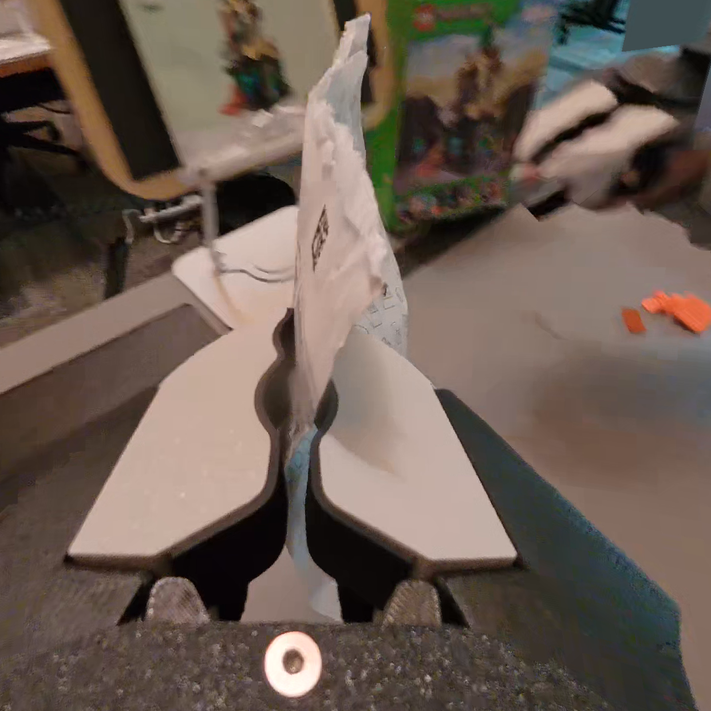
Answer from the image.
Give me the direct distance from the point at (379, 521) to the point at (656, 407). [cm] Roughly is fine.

52

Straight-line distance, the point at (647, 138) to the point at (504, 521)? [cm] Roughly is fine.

34

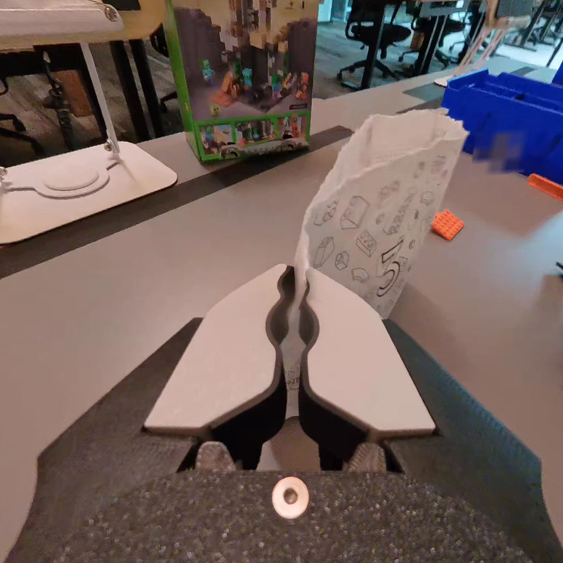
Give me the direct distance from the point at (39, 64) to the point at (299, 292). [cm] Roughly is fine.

165

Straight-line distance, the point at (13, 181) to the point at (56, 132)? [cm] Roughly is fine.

218

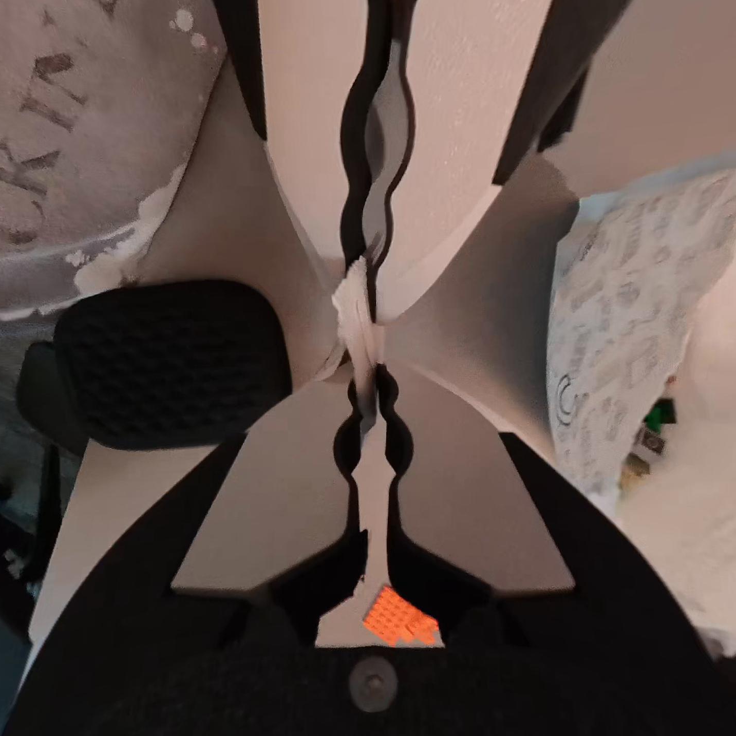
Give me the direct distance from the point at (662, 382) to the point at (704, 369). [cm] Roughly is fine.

10

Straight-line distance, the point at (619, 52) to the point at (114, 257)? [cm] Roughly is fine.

35

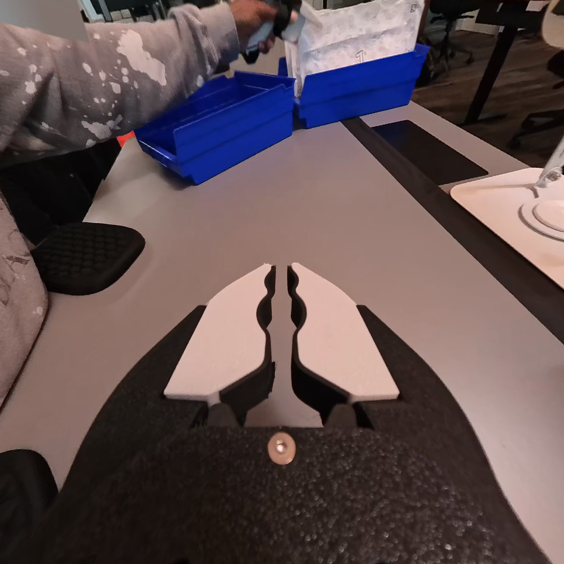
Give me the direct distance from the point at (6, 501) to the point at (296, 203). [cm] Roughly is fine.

43

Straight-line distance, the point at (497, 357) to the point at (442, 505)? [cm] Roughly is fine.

24

